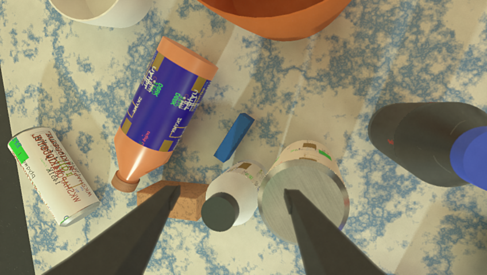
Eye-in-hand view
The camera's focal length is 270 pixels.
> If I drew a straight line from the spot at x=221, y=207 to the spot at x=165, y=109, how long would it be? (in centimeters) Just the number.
12.1
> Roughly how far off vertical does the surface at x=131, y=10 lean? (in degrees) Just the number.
9
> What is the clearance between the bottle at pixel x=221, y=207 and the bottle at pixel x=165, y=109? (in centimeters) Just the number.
6.6
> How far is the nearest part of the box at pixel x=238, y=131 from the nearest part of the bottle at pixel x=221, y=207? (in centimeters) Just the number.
0.9
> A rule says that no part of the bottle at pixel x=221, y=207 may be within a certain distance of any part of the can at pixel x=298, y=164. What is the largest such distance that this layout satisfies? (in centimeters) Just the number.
1.2
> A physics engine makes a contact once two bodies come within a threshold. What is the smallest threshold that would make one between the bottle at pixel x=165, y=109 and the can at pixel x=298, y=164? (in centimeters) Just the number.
10.6
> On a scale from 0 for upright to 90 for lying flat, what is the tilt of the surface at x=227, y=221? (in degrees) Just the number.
90
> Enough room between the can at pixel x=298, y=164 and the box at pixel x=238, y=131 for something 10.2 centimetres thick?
No
